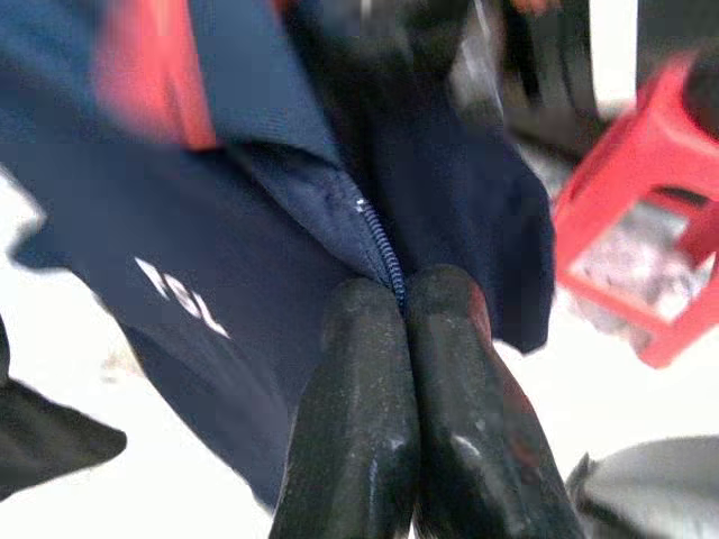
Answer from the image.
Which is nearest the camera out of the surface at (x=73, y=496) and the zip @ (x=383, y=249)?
zip @ (x=383, y=249)

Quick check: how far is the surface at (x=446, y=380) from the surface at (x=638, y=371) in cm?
98.9

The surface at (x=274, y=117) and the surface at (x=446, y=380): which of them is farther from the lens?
surface at (x=274, y=117)

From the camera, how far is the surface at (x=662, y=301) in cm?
96.0

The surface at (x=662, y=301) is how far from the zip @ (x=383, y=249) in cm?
107.4

